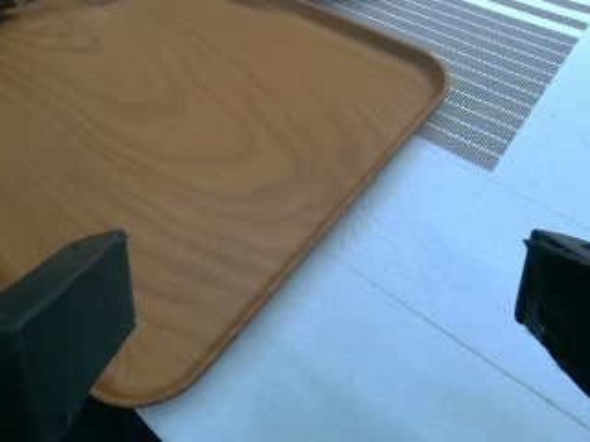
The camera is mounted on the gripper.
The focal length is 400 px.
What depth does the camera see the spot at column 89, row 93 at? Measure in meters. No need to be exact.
I'd say 0.26 m.
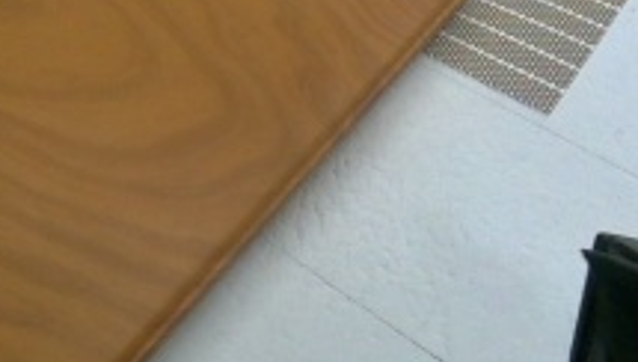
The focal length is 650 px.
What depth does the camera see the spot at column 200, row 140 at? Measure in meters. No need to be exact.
I'd say 0.21 m.
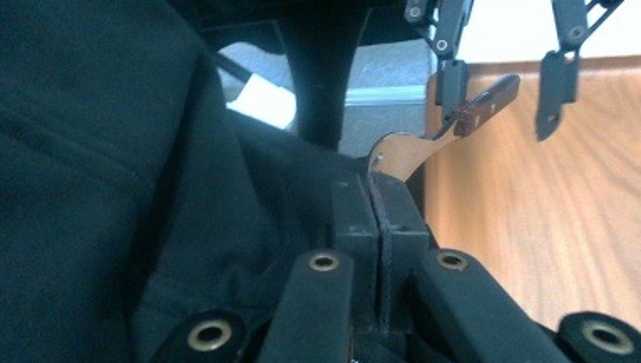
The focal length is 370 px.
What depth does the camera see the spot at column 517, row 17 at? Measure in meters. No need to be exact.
I'd say 0.37 m.
